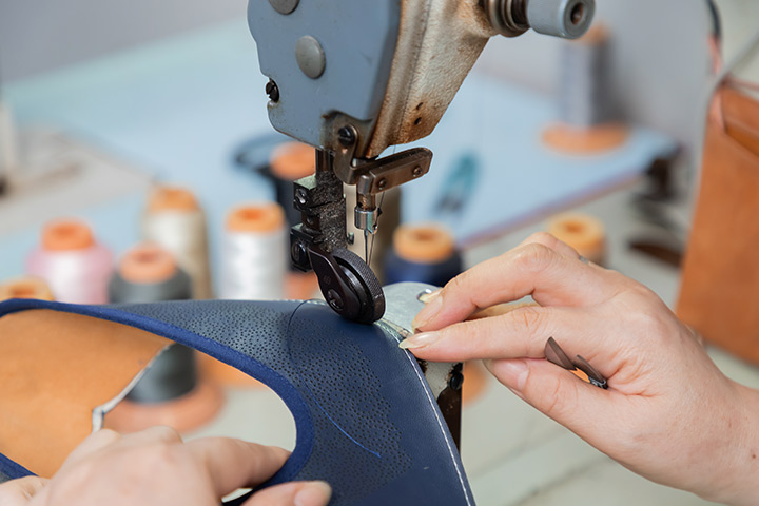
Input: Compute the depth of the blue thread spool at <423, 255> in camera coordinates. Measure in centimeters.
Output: 96.4
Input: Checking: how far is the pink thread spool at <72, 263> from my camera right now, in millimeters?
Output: 1002
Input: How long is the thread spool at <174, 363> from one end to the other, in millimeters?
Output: 130
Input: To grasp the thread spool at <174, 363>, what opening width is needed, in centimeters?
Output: 7.3
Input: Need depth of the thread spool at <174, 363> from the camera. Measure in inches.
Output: 37.2
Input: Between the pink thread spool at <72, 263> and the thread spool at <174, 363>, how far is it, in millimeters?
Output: 124
